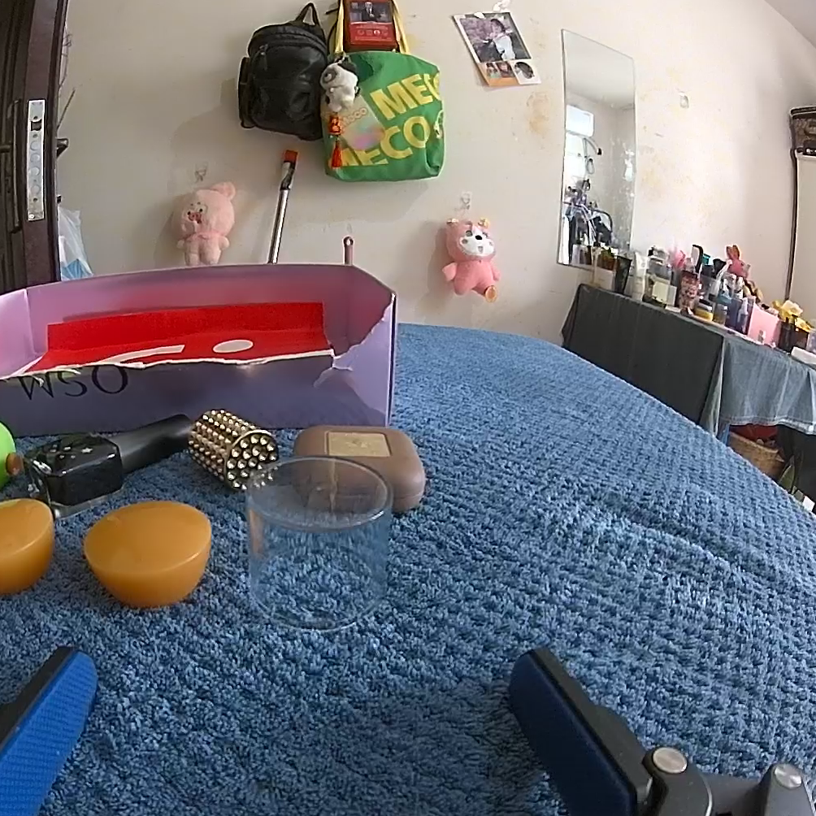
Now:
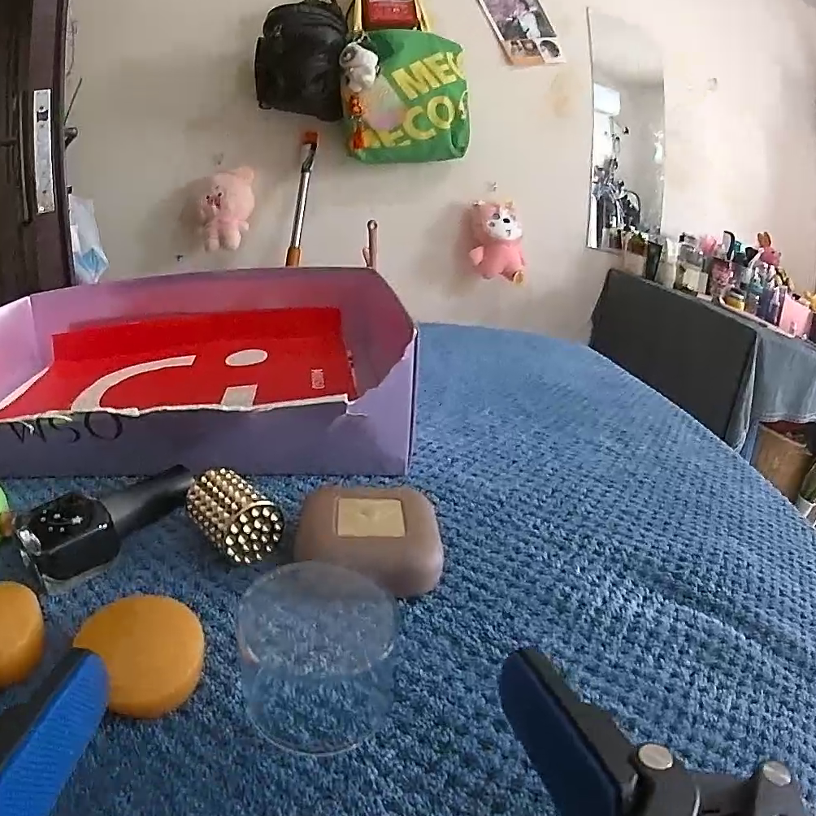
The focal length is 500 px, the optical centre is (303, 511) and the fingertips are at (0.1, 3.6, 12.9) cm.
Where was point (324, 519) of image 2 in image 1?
[316, 445]
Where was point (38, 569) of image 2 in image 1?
[48, 494]
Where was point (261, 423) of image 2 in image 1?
[254, 379]
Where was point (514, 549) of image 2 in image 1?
[488, 482]
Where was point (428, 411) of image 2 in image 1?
[405, 386]
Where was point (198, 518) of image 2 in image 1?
[199, 450]
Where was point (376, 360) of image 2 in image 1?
[356, 335]
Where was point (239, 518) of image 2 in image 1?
[239, 443]
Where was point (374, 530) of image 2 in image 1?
[362, 452]
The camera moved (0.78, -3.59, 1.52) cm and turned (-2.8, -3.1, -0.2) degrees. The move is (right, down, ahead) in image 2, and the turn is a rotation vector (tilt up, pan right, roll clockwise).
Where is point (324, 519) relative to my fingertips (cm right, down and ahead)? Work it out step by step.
Same point in image 1: (316, 445)
Lens distortion: small
With the camera's turn undone = (316, 445) rotated by (2.8, 3.1, 0.2) degrees = (344, 420)
Disparity in y = 420 - 519 = -99 px
Pixels from centre = 420 - 511 = -91 px
Depth = (focal length · move down - pixels from centre · move ahead) / disparity = (500 · (-3.59) - (-91) · 1.52) / (-99) = (-1795 - (-138.32)) / (-99) = -1656.68 / (-99) = 16.7 cm
Right of the camera = (x - centre x) · depth / focal length = (324 - 303) · 16.7 / 500 = 0.7 cm
Down from the camera = (y - centre y) · depth / focal length = (519 - 511) · 16.7 / 500 = 0.3 cm
Offset = (right, down, depth) - fingertips = (0.7, 0.3, 16.7) - (0.1, 3.6, 12.9) = (0.6, -3.3, 3.8) cm
Would the fingertips close on that exact spot? no
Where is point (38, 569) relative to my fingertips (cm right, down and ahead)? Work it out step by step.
Same point in image 1: (48, 494)
Lens distortion: too large to triangulate
Depth by eye ≈ 15.5 cm
Right of the camera ≈ -9.2 cm
Down from the camera ≈ 2.0 cm
Offset = (right, down, depth) - fingertips = (-9.2, 2.0, 15.5) - (0.1, 3.6, 12.9) = (-9.3, -1.6, 2.6) cm
Would the fingertips close on that exact spot? no
